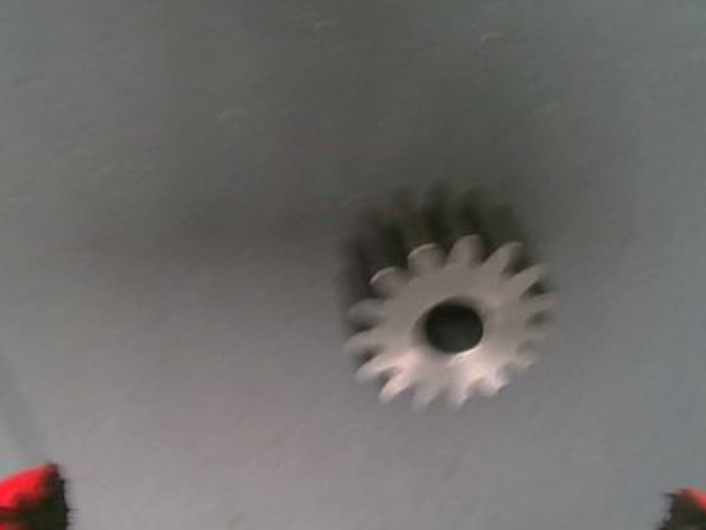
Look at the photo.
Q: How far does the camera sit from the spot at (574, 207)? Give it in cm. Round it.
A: 17
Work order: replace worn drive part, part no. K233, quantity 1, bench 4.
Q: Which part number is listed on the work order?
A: K233
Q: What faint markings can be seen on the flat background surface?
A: Small, light scuffs or scratches
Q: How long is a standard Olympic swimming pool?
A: 50 metres
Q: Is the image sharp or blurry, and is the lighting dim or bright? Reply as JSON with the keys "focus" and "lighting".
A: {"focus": "blurry", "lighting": "dim"}
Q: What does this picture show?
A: A silvery toothed gear with a round hole through its centre sits on a plain grey surface, with red and black tips poking in at the bottom corners.
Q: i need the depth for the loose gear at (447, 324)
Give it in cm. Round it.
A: 16
